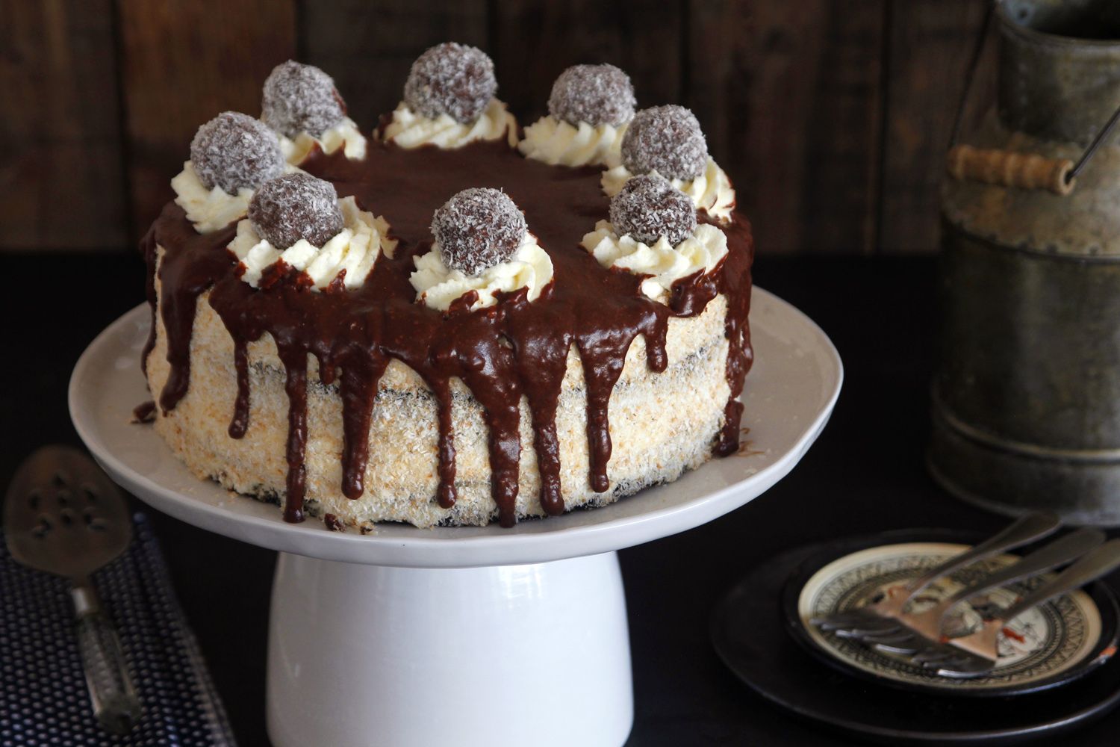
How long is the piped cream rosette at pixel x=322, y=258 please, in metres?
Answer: About 0.055 metres
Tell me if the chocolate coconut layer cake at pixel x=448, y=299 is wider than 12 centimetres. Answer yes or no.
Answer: Yes
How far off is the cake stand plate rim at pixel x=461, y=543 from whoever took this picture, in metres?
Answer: About 0.718 metres
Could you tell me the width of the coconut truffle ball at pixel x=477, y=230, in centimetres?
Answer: About 3.0 centimetres
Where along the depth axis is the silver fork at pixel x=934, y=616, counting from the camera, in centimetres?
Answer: About 89.4 centimetres
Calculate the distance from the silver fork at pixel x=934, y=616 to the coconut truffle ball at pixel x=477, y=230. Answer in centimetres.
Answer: About 29.1 centimetres
